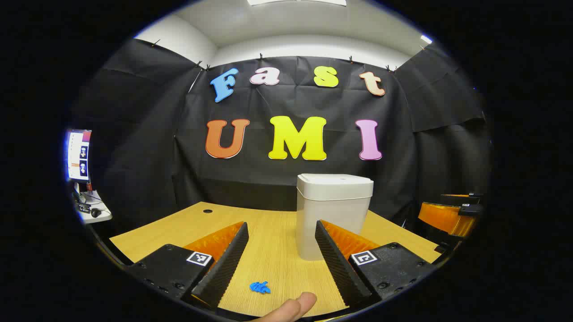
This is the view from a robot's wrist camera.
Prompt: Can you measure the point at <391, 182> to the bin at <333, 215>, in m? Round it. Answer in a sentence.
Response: In the real scene, the point at <391, 182> and the bin at <333, 215> are separated by 0.74 m, point to point.

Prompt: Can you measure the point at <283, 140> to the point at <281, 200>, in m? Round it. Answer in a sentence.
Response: In the real scene, the point at <283, 140> and the point at <281, 200> are separated by 0.38 m, point to point.

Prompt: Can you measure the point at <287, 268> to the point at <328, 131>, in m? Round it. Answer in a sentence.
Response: In the real scene, the point at <287, 268> and the point at <328, 131> are separated by 0.79 m, point to point.

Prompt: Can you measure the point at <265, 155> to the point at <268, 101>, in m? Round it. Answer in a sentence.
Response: In the real scene, the point at <265, 155> and the point at <268, 101> are separated by 0.40 m, point to point.

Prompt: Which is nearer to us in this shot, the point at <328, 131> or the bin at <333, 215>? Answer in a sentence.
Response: Out of the point at <328, 131> and the bin at <333, 215>, closest to the camera is the bin at <333, 215>.

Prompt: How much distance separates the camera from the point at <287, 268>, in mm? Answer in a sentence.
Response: From where the picture was taken, the point at <287, 268> is about 284 mm away.

